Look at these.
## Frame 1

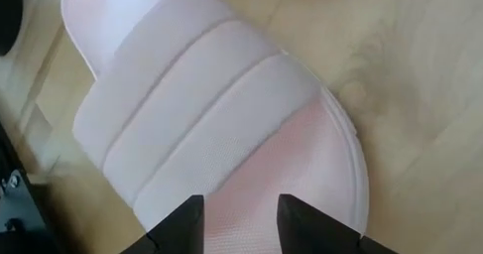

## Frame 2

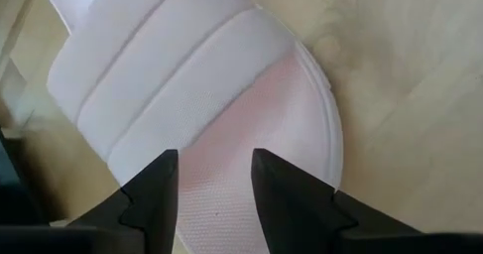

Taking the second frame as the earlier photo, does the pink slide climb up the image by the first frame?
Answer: no
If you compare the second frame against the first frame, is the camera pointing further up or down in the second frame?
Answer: down
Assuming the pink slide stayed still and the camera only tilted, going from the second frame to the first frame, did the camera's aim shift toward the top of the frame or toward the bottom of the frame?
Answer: toward the top of the frame
